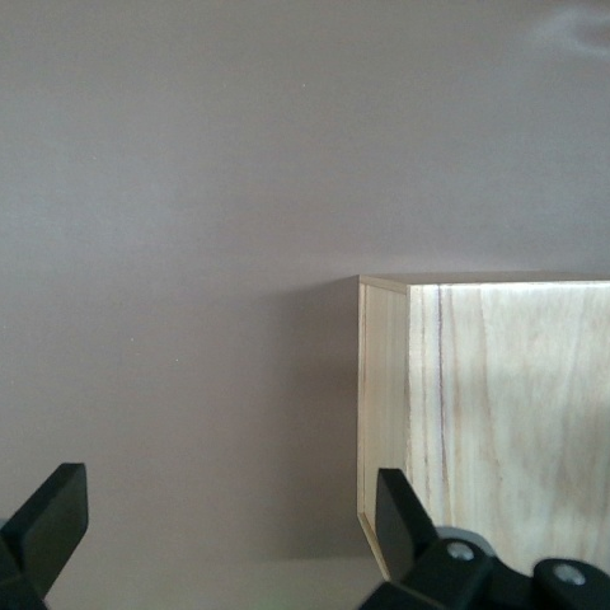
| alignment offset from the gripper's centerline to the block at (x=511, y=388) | right by 25 centimeters / down by 4 centimeters |
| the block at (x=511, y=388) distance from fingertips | 40 centimeters |
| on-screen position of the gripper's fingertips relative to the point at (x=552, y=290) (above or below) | below |
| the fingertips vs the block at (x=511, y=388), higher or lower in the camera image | lower |
